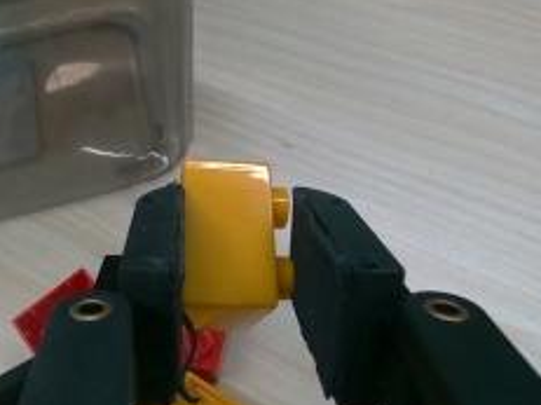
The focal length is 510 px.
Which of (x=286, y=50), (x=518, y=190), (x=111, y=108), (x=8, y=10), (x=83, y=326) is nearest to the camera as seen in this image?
(x=83, y=326)

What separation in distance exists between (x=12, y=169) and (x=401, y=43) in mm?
205

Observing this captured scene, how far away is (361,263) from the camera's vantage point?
7.8cm

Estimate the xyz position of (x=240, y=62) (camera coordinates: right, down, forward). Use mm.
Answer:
(-17, -74, 269)

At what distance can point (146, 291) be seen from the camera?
7.2 cm

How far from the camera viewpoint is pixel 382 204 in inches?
9.05

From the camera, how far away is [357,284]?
0.08 meters

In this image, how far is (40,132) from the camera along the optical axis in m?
0.17

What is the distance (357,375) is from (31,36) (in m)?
0.12

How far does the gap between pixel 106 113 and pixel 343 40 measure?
5.95 inches

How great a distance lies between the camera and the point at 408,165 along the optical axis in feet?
0.79

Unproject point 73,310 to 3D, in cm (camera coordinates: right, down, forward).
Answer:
(-2.7, 1.5, 6.7)

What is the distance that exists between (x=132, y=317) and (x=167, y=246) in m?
0.01

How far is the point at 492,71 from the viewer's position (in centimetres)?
27.2

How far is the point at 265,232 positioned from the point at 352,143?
0.15 m

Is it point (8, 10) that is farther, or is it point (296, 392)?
point (296, 392)

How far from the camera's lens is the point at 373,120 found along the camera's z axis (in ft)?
0.83

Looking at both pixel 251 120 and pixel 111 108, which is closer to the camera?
pixel 111 108

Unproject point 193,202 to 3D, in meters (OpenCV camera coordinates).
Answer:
(-0.017, 0.000, 0.107)

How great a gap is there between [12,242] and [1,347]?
4.6cm

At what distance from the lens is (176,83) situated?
0.589 ft

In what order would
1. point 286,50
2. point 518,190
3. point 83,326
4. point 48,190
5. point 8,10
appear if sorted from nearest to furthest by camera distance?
point 83,326
point 8,10
point 48,190
point 518,190
point 286,50

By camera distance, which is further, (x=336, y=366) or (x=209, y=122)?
(x=209, y=122)
